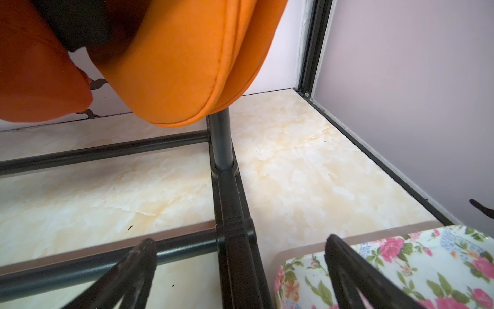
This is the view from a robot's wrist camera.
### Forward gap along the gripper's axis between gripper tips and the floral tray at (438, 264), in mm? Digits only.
41

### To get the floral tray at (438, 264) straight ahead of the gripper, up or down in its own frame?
down

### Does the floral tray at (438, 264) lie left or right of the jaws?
right

